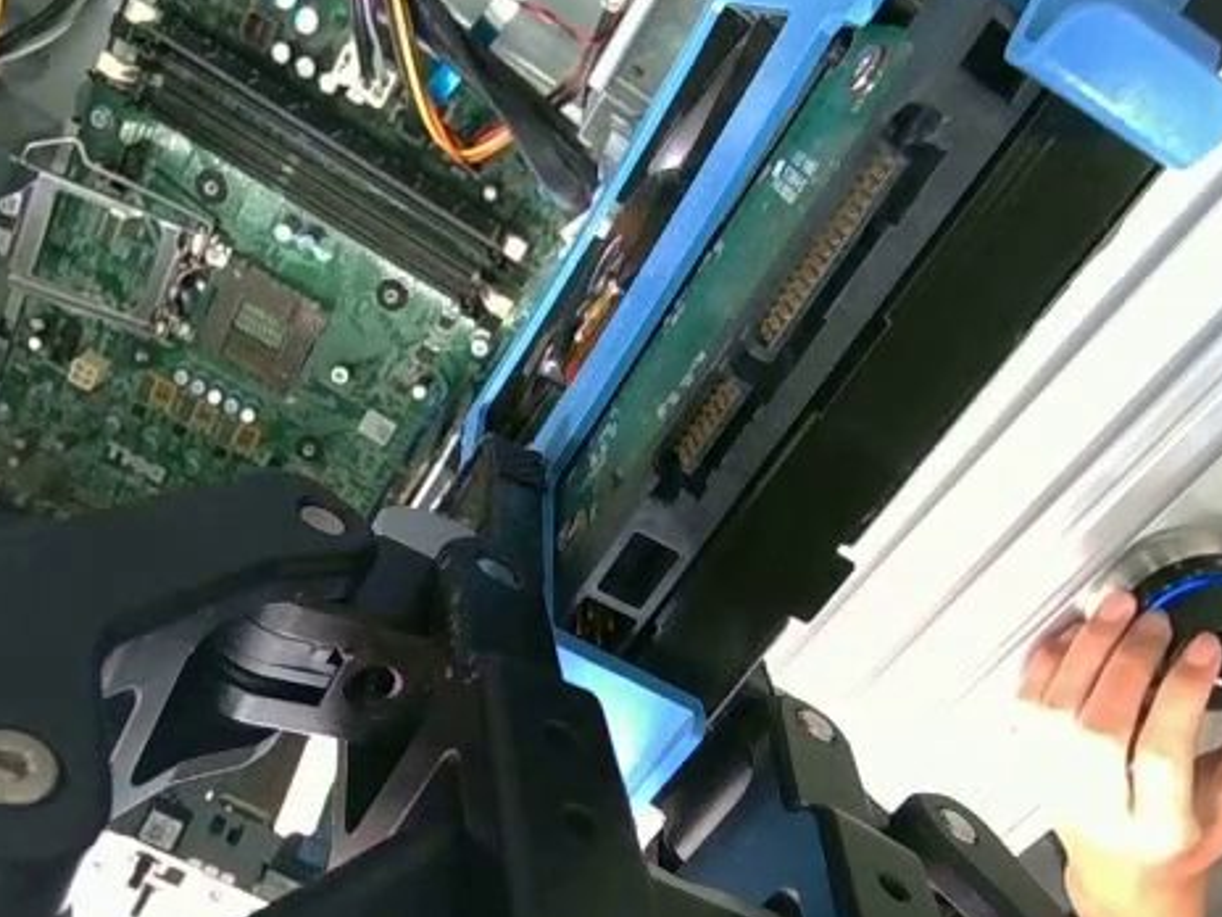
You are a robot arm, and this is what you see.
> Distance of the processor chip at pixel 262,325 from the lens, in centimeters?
40.4 cm.
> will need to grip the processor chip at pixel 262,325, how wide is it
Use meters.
0.040 m.
